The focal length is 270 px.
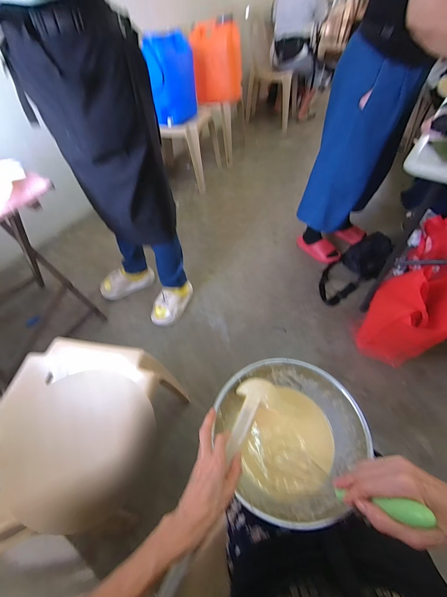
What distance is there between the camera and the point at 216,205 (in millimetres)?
1956

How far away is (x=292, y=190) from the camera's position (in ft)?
6.38

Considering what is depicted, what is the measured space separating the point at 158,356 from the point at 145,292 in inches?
16.48

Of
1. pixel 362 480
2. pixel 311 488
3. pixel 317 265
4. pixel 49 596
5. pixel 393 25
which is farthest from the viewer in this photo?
pixel 317 265

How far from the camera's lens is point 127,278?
1370mm

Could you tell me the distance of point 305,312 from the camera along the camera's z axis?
130.1 centimetres

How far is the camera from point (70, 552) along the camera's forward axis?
0.82m

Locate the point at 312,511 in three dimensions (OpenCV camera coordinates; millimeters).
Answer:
(136, 322, 402)

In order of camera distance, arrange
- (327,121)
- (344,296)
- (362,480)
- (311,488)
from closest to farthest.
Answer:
(362,480), (311,488), (327,121), (344,296)

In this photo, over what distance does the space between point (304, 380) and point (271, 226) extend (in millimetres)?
1404

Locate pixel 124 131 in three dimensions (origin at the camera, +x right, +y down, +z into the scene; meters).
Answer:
(-0.269, -0.452, 0.719)

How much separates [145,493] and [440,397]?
1.14 meters

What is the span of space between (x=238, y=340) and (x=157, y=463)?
0.57 meters

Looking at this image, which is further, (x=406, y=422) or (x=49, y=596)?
(x=406, y=422)

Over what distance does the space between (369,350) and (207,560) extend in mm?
969

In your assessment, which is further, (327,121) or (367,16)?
(327,121)

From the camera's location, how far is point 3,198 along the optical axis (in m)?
0.77

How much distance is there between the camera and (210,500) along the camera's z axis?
34.8 cm

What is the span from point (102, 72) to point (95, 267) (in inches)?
44.92

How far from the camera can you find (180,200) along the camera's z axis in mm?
2039

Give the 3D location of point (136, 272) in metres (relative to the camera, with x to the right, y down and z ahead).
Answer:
(-0.441, -0.133, 1.349)

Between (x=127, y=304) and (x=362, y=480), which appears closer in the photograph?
(x=362, y=480)

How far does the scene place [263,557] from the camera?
41.4cm
